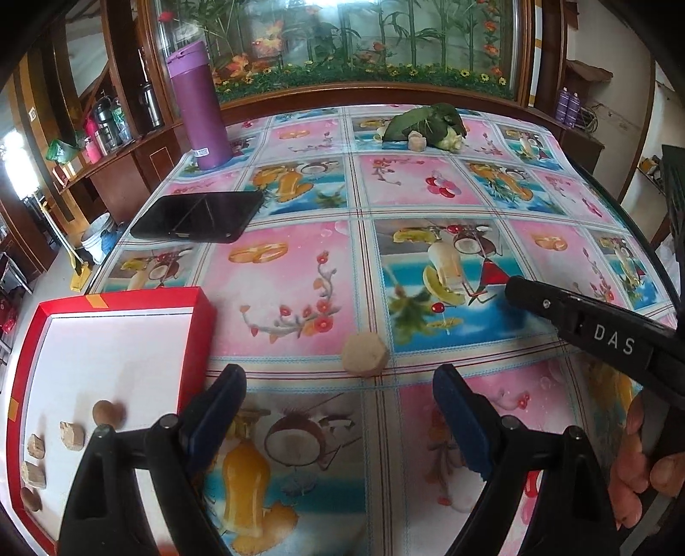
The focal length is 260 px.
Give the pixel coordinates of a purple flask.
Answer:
[199,107]

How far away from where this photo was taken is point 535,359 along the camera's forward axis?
0.456 ft

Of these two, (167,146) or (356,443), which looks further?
(167,146)

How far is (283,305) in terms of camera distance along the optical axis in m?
0.182

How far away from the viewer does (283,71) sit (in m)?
0.852

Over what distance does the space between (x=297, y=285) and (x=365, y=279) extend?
5.0cm

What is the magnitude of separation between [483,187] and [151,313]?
0.366m

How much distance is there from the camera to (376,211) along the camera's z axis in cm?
23.8

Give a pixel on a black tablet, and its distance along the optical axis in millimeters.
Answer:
(199,218), 241 millimeters

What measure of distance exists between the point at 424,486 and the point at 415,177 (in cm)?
29.6

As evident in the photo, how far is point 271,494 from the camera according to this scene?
10.7 cm

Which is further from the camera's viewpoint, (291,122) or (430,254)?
(291,122)

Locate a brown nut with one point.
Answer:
[107,413]

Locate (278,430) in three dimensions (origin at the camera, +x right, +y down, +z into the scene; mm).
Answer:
(-34, 76, 130)

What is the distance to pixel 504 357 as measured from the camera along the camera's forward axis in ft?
0.470

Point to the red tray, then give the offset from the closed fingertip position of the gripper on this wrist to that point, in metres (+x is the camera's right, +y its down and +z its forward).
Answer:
(201, 308), offset (-0.088, -0.026, 0.023)

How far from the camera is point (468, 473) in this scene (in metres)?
0.105

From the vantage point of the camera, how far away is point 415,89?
849 millimetres

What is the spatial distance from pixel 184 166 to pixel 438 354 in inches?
18.25

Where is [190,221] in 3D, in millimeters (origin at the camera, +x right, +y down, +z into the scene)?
(-156, -77, 239)

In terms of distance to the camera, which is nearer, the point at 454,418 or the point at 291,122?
the point at 454,418
